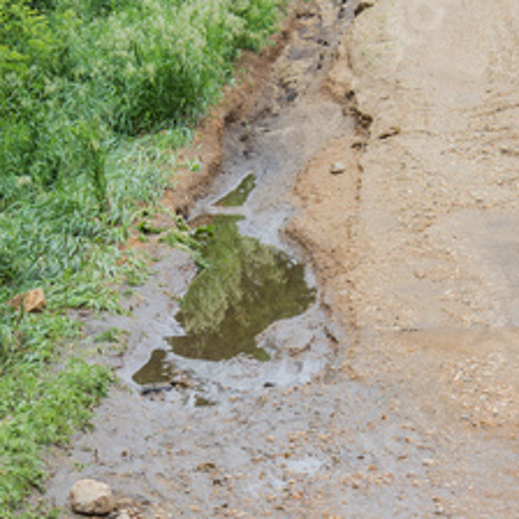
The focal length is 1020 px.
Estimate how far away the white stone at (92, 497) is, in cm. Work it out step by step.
Endpoints: (69, 497), (114, 497)
True size ≈ 21.3 cm
Apparent size = 114 - 69 = 45 px
Depth = focal length × true size / apparent size = 1020 × 21.3 / 45 = 482.8 cm
